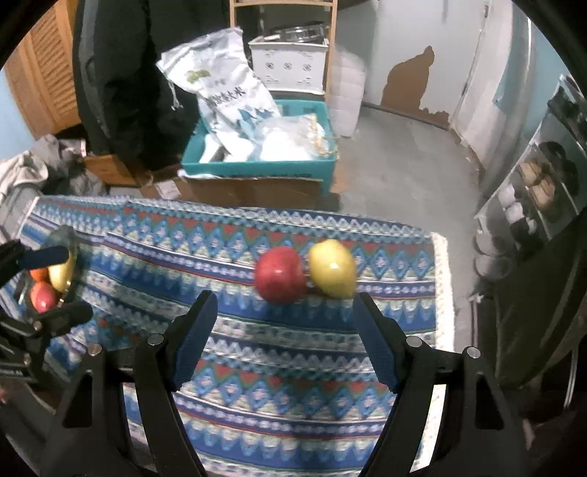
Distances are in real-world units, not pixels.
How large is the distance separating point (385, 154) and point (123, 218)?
111.5 cm

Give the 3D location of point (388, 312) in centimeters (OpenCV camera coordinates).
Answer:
(14.7, 10.6, 28.1)

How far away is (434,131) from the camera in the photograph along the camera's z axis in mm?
1177

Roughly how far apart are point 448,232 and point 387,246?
70.4 cm

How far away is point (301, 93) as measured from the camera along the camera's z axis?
575 millimetres

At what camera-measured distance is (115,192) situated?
2.894 ft

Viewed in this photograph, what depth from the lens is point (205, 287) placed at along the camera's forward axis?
1.022ft

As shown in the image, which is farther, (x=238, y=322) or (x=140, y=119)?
(x=140, y=119)

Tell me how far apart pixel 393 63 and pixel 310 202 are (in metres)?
1.200

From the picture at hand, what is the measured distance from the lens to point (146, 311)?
0.284 meters

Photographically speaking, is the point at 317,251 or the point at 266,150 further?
the point at 266,150

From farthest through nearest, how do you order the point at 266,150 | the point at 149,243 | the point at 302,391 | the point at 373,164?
the point at 373,164
the point at 266,150
the point at 149,243
the point at 302,391

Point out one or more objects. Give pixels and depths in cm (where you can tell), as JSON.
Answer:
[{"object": "bowl", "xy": [70, 272]}, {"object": "tablecloth", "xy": [257, 367], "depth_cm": 25.7}]

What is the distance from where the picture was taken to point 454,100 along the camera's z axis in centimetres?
100.1

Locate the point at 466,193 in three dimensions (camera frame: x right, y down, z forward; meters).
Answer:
(0.958, -0.230, 0.889)

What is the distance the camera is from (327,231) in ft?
1.092

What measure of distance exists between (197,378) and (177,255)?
0.190m

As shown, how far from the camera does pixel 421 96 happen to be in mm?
1082
